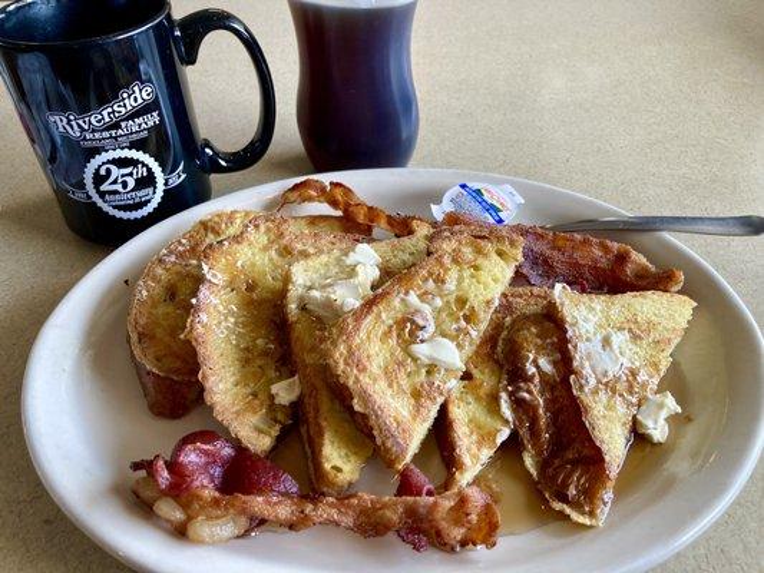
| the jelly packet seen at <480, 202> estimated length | 4.0 centimetres. |
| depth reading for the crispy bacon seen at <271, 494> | 34.2 centimetres. |
